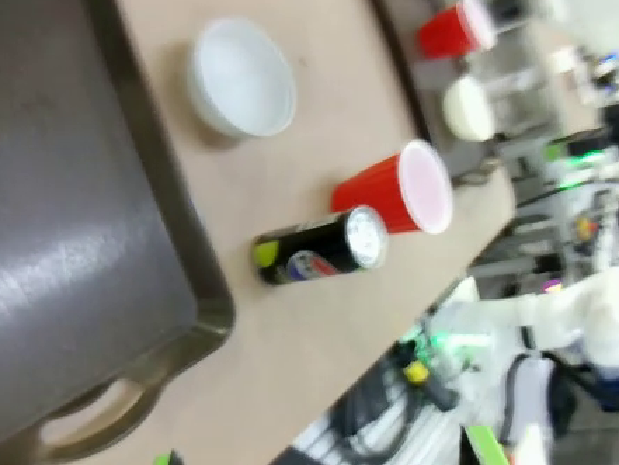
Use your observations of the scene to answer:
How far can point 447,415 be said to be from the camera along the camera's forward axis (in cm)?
110.2

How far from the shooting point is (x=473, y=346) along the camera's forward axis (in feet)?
3.68

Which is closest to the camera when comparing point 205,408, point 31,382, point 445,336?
point 31,382

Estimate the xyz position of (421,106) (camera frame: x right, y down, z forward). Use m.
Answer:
(0.185, -0.208, 0.806)

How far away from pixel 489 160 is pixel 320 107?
53.0 centimetres

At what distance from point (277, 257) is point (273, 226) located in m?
0.07

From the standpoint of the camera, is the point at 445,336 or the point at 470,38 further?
the point at 445,336

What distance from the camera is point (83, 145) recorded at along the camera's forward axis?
1.203ft

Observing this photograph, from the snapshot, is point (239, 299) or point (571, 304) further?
point (571, 304)

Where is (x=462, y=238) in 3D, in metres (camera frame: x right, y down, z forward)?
(0.287, 0.009, 0.928)

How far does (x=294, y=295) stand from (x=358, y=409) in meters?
0.37

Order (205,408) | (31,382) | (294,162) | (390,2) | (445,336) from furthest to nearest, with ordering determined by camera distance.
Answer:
(445,336) > (390,2) > (294,162) > (205,408) > (31,382)

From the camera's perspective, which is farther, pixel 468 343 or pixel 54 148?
pixel 468 343

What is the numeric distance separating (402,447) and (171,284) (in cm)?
71.4

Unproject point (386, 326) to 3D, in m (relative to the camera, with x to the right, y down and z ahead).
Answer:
(0.104, 0.126, 0.671)

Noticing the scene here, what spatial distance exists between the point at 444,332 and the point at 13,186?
0.97 meters

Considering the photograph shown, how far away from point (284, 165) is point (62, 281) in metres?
0.30

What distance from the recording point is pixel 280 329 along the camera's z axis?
51.9 cm

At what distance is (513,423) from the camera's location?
1.36 m

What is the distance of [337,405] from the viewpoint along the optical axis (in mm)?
786

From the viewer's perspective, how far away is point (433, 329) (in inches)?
41.34

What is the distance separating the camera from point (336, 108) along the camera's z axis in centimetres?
66.2

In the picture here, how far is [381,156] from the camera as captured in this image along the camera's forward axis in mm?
724
